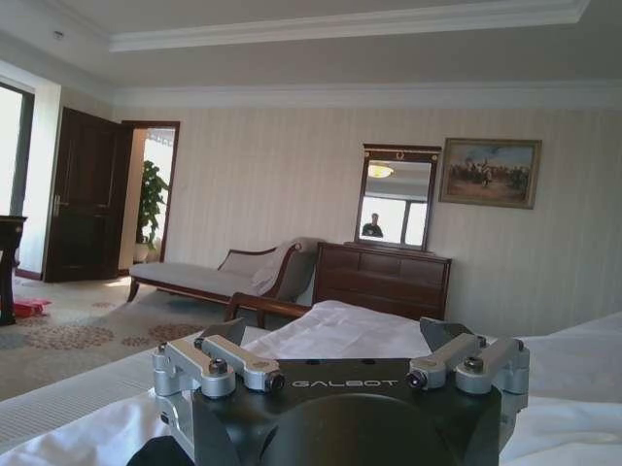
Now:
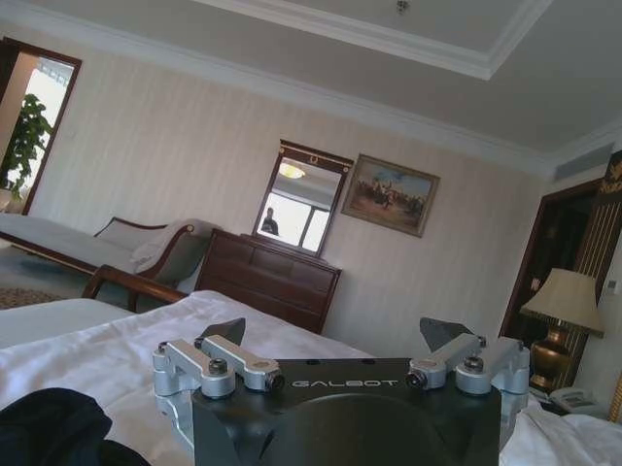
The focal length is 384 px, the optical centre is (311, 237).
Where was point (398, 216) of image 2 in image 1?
[502, 192]
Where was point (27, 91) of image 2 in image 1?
[144, 159]
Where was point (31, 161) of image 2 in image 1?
[157, 216]
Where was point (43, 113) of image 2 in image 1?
[158, 173]
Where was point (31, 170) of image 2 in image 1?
[158, 223]
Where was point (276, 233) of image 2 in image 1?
[379, 235]
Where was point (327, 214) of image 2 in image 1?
[424, 205]
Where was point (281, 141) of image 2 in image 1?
[364, 145]
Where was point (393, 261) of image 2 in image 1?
[506, 240]
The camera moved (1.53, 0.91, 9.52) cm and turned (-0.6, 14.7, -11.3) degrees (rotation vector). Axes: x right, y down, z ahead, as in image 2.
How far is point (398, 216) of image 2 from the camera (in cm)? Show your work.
Match in image 1: (502, 192)
Lens distortion: small
Corrected for the turn = (502, 192) rotated by (0.6, -14.7, 11.3) degrees = (396, 218)
Disparity in x = 396 - 398 = -2 px, too small to triangulate
Estimated depth ≈ 361.5 cm
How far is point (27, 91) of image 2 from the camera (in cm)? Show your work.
Match in image 1: (144, 159)
Lens distortion: small
Corrected for the turn = (144, 159) rotated by (0.6, -14.7, 11.3) degrees = (33, 95)
Disparity in x = 33 - 27 = 6 px, too small to triangulate
Estimated depth ≈ 426.4 cm
